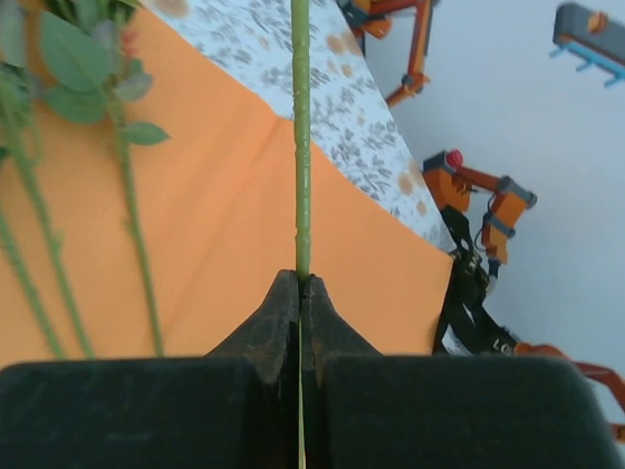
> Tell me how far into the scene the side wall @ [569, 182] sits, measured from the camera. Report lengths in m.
0.54 m
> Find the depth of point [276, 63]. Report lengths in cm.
47 cm
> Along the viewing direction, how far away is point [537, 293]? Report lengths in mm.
610 mm
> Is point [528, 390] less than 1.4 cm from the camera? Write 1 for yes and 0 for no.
0
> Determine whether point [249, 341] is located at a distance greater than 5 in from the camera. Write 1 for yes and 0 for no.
0
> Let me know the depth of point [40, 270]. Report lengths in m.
0.27 m
